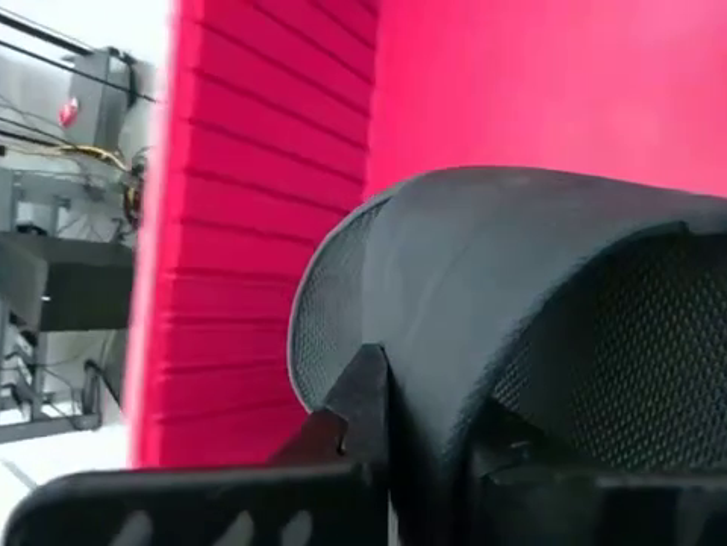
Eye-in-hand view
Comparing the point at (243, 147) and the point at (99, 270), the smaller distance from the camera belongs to the point at (243, 147).
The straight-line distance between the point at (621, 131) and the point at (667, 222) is 0.288 metres.
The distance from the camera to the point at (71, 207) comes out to 2.499 metres.
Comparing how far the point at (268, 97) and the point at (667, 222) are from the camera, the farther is the point at (268, 97).
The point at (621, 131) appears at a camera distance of 0.327 metres.
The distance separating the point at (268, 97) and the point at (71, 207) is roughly 2.588 metres.
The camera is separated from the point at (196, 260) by 0.316 metres.
